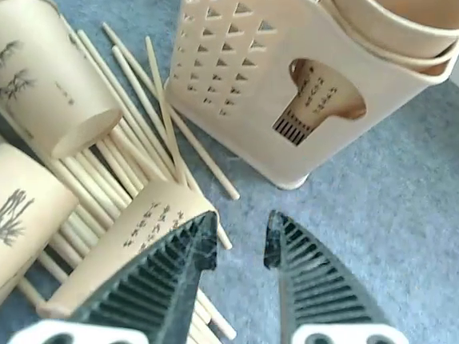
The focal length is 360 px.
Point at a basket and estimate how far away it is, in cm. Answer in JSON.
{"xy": [246, 88], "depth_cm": 23.5}
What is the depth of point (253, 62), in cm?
21.5
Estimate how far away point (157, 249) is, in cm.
10.5
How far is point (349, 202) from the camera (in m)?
0.312
